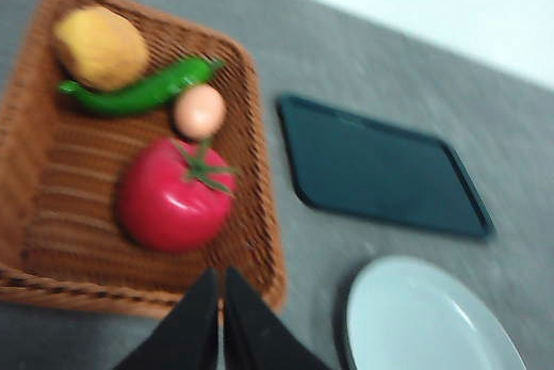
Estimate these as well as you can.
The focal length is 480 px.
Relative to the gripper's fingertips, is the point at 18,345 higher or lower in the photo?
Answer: In the photo, the point at 18,345 appears lower than the gripper's fingertips.
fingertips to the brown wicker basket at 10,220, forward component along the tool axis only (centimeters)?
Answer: It's 16.3 cm.
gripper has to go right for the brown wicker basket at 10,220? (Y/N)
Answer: N
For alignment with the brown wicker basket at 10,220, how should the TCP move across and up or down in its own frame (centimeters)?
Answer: Go 13.0 cm left and 6.5 cm down.
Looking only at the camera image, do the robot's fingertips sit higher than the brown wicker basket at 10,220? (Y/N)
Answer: N.
